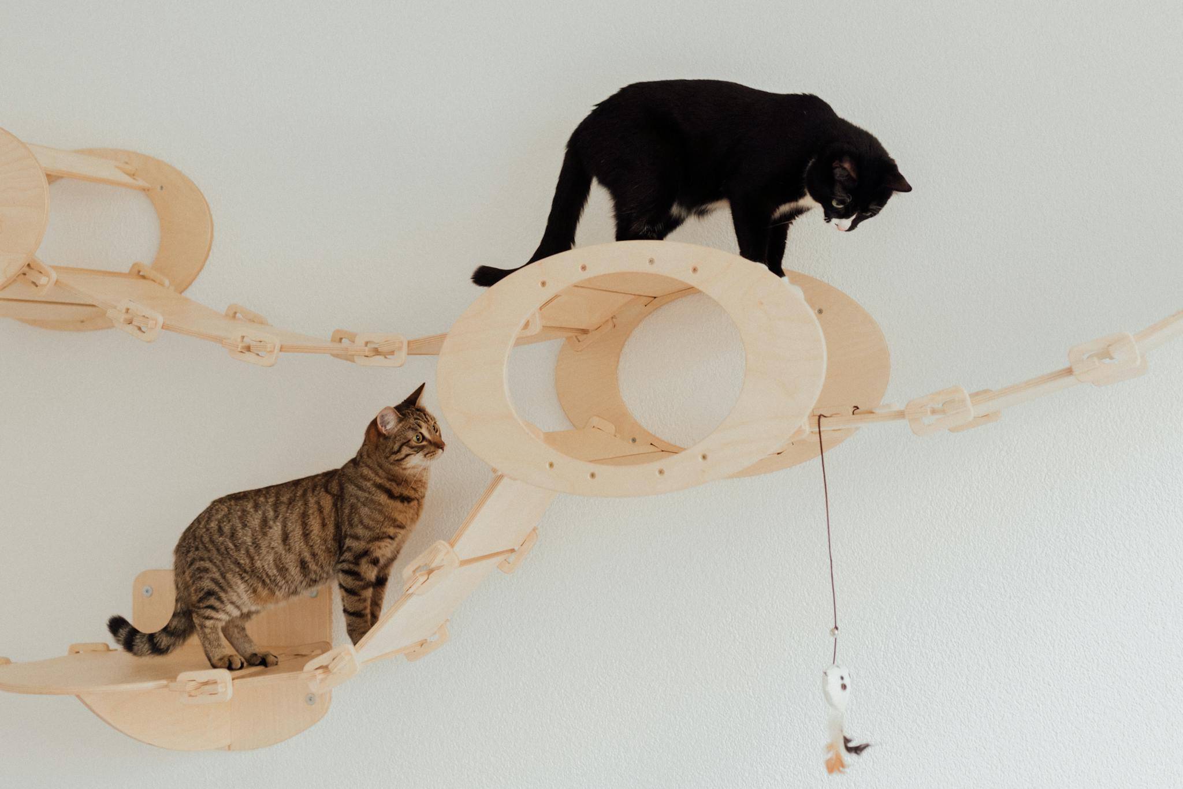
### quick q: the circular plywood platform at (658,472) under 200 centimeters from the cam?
Yep

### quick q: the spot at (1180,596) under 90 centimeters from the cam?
Nope

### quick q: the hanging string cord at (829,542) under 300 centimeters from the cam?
Yep

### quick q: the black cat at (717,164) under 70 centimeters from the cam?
Nope

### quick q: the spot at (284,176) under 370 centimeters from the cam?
Yep

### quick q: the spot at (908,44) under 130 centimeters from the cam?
Nope

